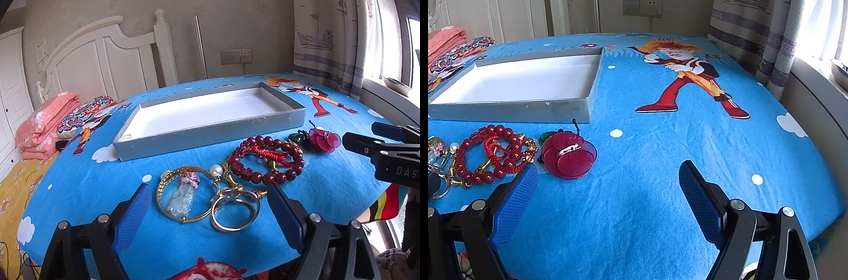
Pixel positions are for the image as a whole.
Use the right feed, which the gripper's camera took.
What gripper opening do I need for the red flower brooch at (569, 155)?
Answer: 4.1 cm
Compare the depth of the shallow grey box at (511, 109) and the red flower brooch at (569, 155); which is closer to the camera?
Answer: The red flower brooch
